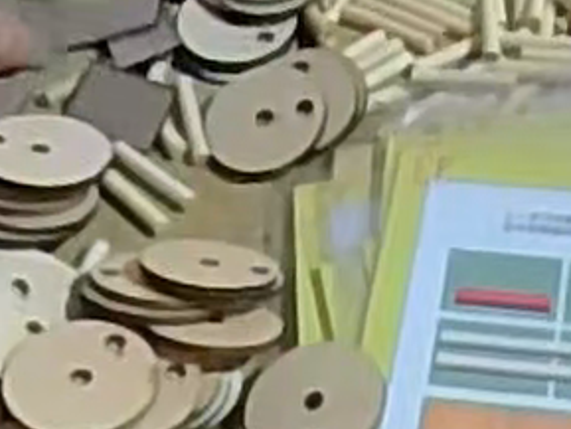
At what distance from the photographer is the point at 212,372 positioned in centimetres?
37.1

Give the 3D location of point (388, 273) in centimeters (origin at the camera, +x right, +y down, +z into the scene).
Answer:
(2.7, 1.6, 38.7)

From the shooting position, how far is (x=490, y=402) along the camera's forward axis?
0.359m

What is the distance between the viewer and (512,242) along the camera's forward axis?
15.23 inches

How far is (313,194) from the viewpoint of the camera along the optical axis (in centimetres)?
41.1

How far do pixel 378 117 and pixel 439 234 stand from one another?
49 millimetres

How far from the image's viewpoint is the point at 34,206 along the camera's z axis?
40.5cm

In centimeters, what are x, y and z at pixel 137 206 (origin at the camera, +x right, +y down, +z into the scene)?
(-4.0, -0.2, 41.5)

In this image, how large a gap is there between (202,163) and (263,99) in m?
0.026

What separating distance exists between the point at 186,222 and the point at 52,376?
68 millimetres

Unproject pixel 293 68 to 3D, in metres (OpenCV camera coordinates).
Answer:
(0.003, -0.043, 0.436)

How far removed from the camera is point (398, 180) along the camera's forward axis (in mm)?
405

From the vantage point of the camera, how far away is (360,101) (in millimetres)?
423

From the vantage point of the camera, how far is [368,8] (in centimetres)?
45.2

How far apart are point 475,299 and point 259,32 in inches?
4.50

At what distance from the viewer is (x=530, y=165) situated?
1.321ft
